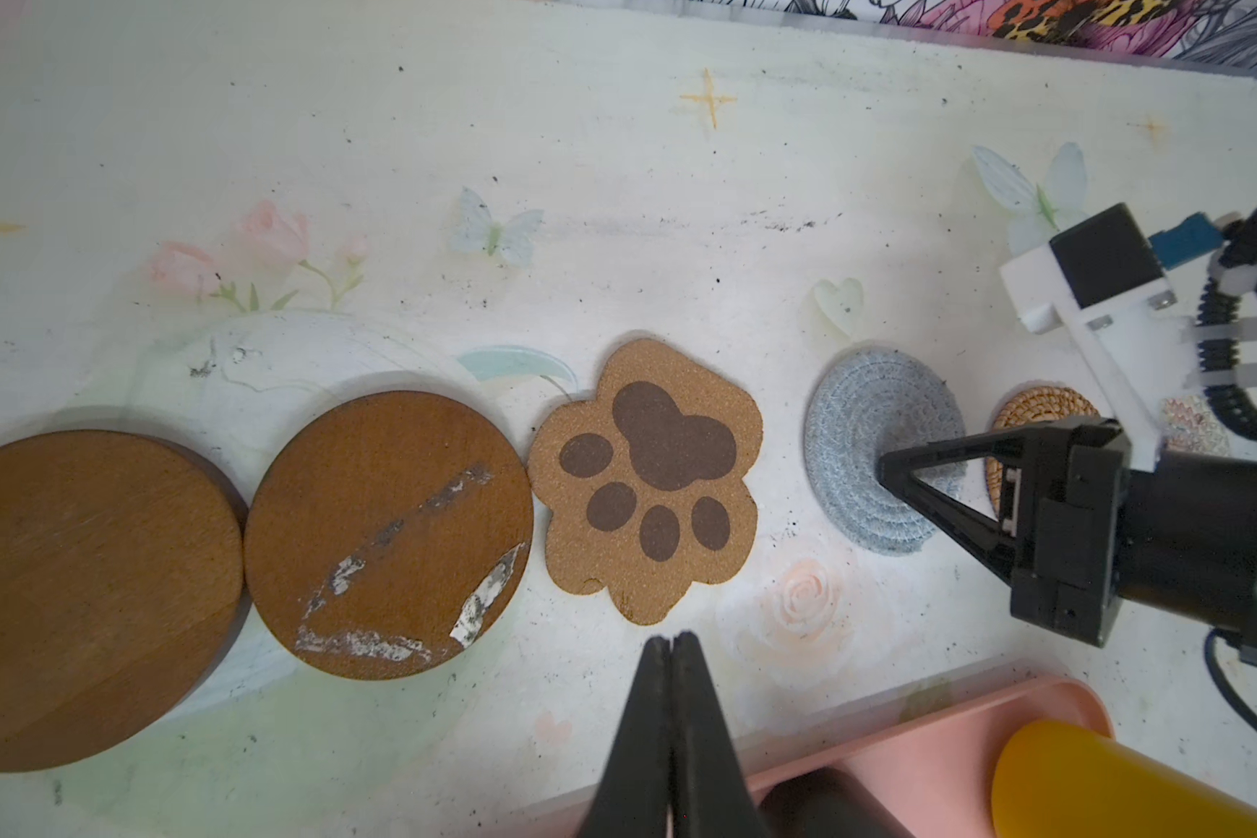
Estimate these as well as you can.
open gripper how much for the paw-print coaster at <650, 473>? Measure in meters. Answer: 0.116 meters
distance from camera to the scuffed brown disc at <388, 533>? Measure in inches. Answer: 8.0 inches
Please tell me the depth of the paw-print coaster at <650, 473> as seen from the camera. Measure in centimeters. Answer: 23.9 centimeters
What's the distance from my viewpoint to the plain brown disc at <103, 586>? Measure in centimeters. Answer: 17.7 centimeters
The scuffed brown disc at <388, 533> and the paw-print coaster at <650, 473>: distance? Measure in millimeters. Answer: 114 millimeters
